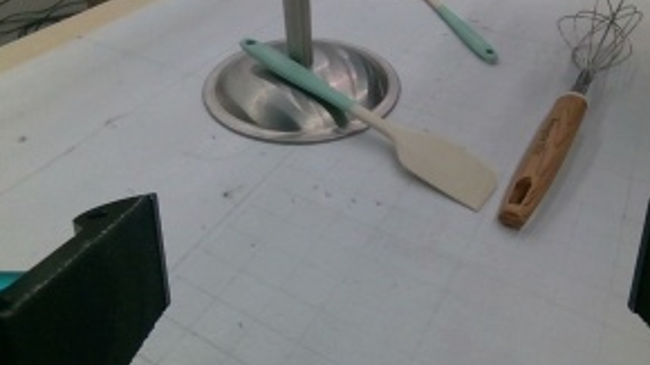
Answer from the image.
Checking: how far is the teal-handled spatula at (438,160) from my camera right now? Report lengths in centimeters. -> Around 30.4 cm
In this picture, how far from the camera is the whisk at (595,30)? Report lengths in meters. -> Around 0.461 m
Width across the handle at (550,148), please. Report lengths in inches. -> Around 0.8 in
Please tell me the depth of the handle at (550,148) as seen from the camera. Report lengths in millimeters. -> Around 290 mm
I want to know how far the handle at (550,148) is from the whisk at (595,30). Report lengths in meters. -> Around 0.241 m
